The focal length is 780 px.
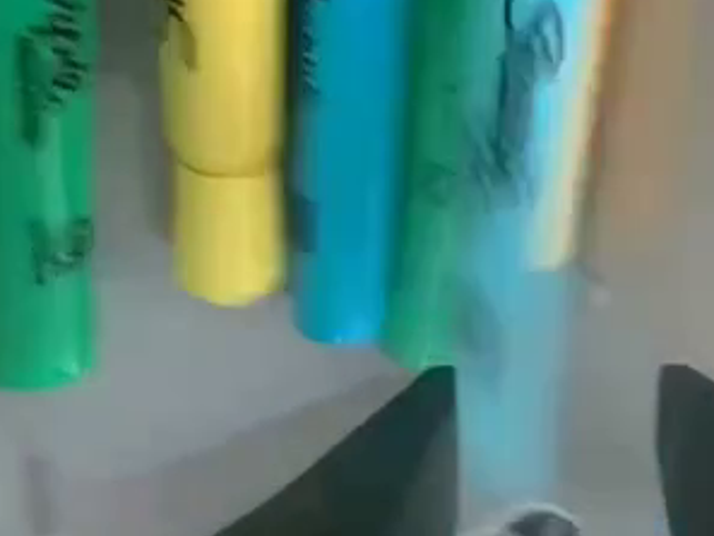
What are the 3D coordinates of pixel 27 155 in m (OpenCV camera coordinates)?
(-0.038, -0.013, 0.100)

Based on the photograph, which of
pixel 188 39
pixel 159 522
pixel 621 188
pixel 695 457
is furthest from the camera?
pixel 159 522

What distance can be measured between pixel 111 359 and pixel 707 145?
113mm

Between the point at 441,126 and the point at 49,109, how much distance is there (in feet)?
0.179

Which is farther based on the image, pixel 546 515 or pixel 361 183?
pixel 546 515

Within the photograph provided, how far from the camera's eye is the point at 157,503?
6.82 inches

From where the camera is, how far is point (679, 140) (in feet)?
0.439

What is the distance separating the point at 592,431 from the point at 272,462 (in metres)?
0.072

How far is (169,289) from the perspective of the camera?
5.77 inches

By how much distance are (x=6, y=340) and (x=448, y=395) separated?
2.40 inches

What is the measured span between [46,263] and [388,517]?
0.064 m

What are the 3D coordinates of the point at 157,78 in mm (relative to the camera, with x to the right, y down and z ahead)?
(-29, -28, 123)

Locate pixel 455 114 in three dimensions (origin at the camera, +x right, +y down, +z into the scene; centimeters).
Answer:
(1.6, -2.4, 12.1)

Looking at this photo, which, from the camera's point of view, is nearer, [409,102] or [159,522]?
[409,102]

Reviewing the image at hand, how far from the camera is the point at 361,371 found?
0.179 meters

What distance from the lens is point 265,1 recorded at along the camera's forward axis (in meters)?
0.106

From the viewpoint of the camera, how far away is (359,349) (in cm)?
17.7

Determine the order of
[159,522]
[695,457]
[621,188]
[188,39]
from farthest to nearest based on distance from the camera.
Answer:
[159,522] > [621,188] > [188,39] > [695,457]

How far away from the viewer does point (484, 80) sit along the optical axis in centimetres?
11.7

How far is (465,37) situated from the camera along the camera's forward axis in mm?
114

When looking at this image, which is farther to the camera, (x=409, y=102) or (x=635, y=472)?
(x=635, y=472)

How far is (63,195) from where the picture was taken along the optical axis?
4.16 inches

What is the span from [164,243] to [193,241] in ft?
0.048
